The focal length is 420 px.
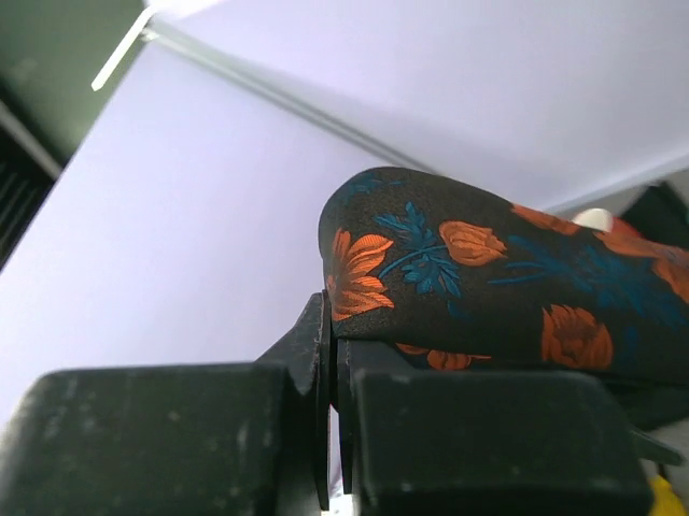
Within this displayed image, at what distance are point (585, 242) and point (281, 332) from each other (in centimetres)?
74.9

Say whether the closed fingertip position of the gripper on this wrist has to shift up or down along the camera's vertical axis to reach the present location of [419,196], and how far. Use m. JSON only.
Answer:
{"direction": "up", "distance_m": 0.039}

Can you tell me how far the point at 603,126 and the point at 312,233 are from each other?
0.568 m

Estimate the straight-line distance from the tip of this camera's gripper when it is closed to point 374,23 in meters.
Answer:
0.659

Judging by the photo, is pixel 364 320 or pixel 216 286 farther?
pixel 216 286

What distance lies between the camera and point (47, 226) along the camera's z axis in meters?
0.759

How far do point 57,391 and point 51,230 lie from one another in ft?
2.923

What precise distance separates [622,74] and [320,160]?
1.883ft

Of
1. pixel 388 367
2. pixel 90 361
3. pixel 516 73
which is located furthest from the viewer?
pixel 90 361

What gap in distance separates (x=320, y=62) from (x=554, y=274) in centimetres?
77.7

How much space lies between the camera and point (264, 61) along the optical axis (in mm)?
860

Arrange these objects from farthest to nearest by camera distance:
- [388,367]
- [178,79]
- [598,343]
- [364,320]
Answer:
[178,79] → [598,343] → [364,320] → [388,367]

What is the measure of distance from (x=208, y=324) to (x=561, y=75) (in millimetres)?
740

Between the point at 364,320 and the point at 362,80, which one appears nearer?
the point at 364,320

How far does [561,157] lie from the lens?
2.613ft

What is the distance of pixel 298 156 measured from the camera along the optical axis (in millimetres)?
931

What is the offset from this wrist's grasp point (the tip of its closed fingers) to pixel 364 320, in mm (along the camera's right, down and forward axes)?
(8, -1, -40)

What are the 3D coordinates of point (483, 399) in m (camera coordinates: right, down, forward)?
(0.011, 0.011, 0.034)

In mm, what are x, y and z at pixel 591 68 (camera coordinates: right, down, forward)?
(354, -274, 602)

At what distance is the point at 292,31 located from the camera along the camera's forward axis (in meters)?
0.756

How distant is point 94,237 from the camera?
77.8cm

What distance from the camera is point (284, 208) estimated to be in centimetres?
90.0

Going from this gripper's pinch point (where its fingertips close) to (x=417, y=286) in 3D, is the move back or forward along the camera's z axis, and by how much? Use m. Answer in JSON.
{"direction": "back", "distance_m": 0.032}

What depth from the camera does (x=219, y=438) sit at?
0.112 ft

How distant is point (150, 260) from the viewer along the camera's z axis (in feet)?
2.628

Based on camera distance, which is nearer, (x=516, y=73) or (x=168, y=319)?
(x=516, y=73)

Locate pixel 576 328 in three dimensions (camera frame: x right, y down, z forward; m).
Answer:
(0.071, 0.022, 0.129)
